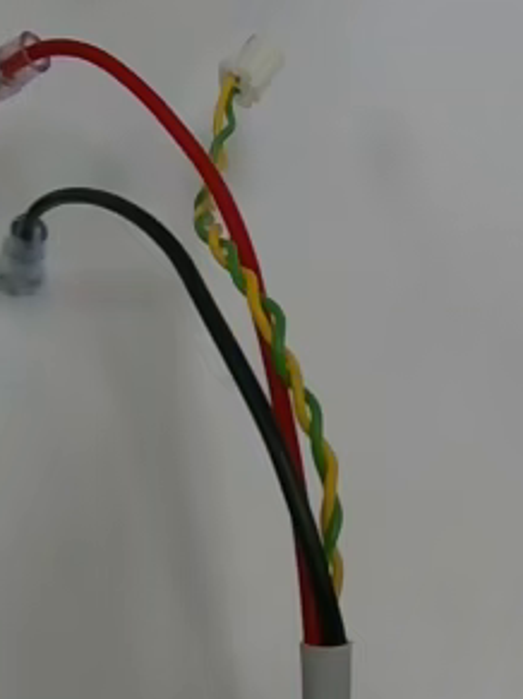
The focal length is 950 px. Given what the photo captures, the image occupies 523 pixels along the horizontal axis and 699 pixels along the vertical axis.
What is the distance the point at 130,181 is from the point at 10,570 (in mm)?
74

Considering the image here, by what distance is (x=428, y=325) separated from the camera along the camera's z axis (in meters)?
0.161

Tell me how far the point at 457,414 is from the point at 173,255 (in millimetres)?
56

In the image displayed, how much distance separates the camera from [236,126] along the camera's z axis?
6.01 inches

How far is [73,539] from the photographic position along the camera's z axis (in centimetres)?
17.2

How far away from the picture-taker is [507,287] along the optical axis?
15.9 centimetres

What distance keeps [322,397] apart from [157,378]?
29 millimetres

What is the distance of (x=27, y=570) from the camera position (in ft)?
0.568

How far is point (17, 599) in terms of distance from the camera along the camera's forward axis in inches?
6.88

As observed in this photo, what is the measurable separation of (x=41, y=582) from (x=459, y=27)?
0.392 ft

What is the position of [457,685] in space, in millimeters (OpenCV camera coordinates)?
(38, 66, 180)

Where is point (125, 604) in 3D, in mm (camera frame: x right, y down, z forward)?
(-25, 47, 175)

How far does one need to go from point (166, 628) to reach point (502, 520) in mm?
66

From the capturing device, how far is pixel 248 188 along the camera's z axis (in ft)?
0.510

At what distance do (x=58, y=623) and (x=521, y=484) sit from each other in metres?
0.089

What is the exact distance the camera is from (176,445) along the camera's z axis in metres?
0.167

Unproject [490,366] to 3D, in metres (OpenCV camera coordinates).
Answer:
(0.040, 0.003, 0.163)

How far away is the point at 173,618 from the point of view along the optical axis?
0.578 ft
